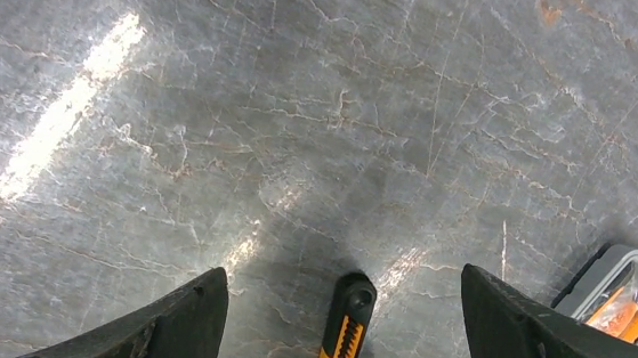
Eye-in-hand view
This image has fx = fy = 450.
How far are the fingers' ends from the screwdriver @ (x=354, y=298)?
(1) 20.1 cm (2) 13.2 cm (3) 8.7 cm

2

